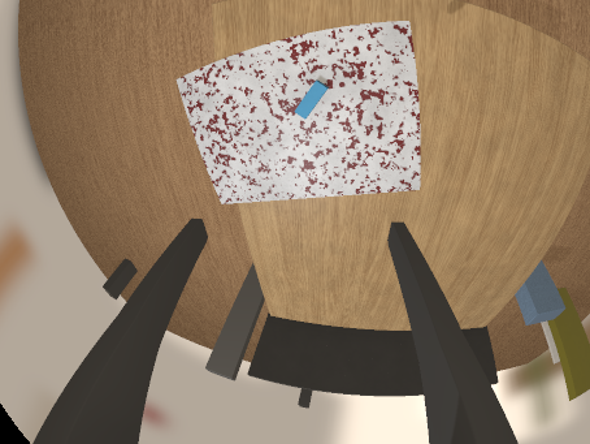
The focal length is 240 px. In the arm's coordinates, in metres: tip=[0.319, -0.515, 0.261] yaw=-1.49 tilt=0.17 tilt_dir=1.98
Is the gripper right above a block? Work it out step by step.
Block: at (311, 99)
Where the gripper would land: (343, 102)
Offset right in the picture: about -0.050 m
Offset up in the picture: about 0.005 m
Picture right, in the arm's axes = (cos(yaw), sin(yaw)) = (cos(-1.49), sin(-1.49)) = (0.081, -0.997)
Picture up, in the arm's axes = (-sin(yaw), cos(yaw)) = (0.997, 0.081)
Move = offset right * picture right + offset up * picture up = -0.050 * (0.081, -0.997) + 0.005 * (0.997, 0.081) = (0.001, 0.050) m
Goal = tip + move = (0.319, -0.515) + (0.001, 0.050) = (0.320, -0.465) m
Length of the move = sqrt(0.001^2 + 0.050^2) = 0.050 m
Lined up (within 0.02 m)? 0.050 >= 0.02, so no
